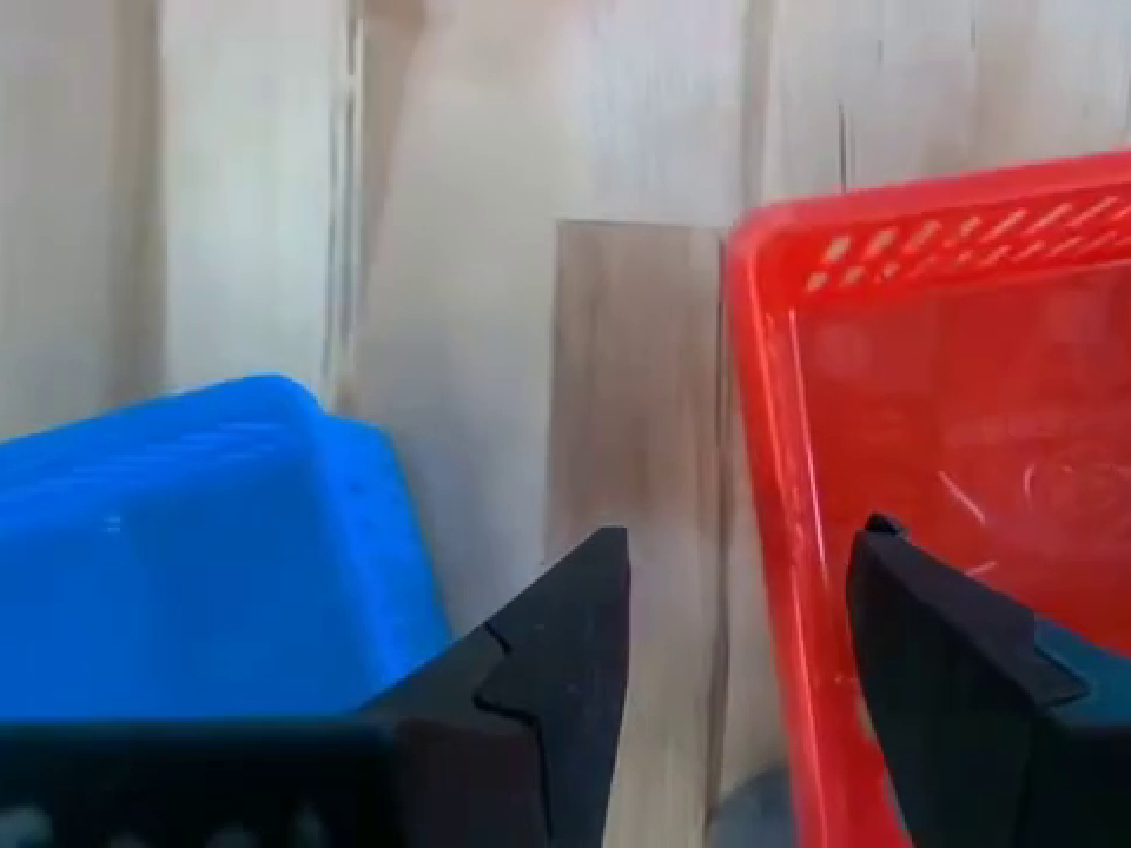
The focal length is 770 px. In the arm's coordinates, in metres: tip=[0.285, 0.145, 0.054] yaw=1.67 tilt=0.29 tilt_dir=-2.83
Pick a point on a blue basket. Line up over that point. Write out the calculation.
Blue basket: at (168, 568)
Where the gripper would land: (736, 484)
Offset right in the picture ≈ -0.134 m
Offset up in the picture ≈ -0.021 m
Picture right, in the arm's axes = (cos(yaw), sin(yaw)) = (cos(1.67), sin(1.67)) = (-0.099, 0.995)
Picture up, in the arm's axes = (-sin(yaw), cos(yaw)) = (-0.995, -0.099)
Move = offset right × picture right + offset up × picture up = -0.134 × (-0.099, 0.995) + (-0.021) × (-0.995, -0.099) = (0.034, -0.131) m
Target = tip + move = (0.285, 0.145) + (0.034, -0.131) = (0.319, 0.014) m
Distance to move = √(0.034² + (-0.131)²) = 0.135 m
Lined up to begin with (within 0.02 m)? 0.135 ≥ 0.02, so no
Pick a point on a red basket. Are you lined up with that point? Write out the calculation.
Red basket: at (1073, 356)
Where the gripper would land: (736, 484)
Offset right in the picture ≈ 0.073 m
Offset up in the picture ≈ 0.030 m
Picture right, in the arm's axes = (cos(yaw), sin(yaw)) = (cos(1.67), sin(1.67)) = (-0.099, 0.995)
Picture up, in the arm's axes = (-sin(yaw), cos(yaw)) = (-0.995, -0.099)
Move = offset right × picture right + offset up × picture up = 0.073 × (-0.099, 0.995) + 0.030 × (-0.995, -0.099) = (-0.037, 0.070) m
Target = tip + move = (0.285, 0.145) + (-0.037, 0.070) = (0.248, 0.215) m
Distance to move = √((-0.037)² + 0.070²) = 0.079 m
Lined up (within 0.02 m)? 0.079 ≥ 0.02, so no
